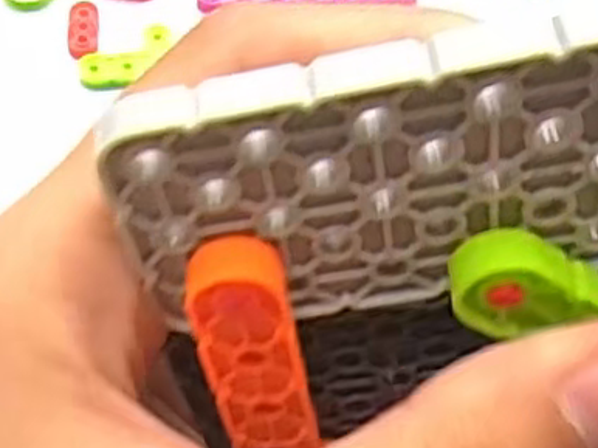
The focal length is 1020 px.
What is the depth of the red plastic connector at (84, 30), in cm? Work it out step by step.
Endpoints: (84, 1), (81, 57)
Real size ≈ 2.2 cm
Size in pixels = sqrt((84 - 81)^2 + (57 - 1)^2) = 56 px
Depth = focal length * real size / size in pixels = 1020 * 2.2 / 56 = 40.1 cm
